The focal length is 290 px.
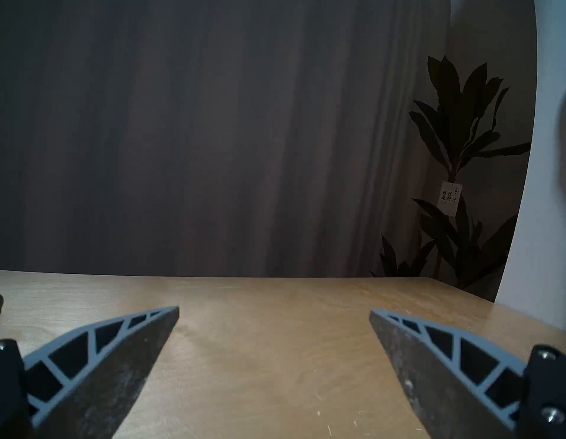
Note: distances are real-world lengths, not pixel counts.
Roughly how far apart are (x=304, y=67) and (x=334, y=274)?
83.9cm

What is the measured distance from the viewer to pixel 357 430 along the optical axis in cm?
21.3

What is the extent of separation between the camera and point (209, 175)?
0.968m

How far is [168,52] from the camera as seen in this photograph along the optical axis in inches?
33.48

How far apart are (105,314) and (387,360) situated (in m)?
0.339

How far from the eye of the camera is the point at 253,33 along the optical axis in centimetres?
94.0

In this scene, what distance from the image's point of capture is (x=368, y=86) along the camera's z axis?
116.8 centimetres

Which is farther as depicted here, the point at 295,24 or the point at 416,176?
the point at 416,176

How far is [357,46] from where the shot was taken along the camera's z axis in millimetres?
1122

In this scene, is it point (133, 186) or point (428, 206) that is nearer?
point (133, 186)

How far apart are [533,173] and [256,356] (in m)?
0.754

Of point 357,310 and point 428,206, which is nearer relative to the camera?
point 357,310

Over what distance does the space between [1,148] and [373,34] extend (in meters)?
1.391

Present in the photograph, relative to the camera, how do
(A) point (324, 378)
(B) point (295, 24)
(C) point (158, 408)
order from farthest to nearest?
1. (B) point (295, 24)
2. (A) point (324, 378)
3. (C) point (158, 408)

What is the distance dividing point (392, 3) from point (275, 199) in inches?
40.36

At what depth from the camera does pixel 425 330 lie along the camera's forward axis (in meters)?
0.084

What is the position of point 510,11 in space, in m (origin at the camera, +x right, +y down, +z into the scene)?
(1.105, -1.016, 1.123)

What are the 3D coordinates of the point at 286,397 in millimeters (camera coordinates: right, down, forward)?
(3, 157, 239)

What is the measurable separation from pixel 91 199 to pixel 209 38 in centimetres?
63.5

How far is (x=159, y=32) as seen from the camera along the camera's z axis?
2.719 ft

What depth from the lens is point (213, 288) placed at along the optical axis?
0.449 metres

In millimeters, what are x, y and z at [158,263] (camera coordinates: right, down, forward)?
(-421, 148, 941)

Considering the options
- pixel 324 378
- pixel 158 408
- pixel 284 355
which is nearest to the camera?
pixel 158 408
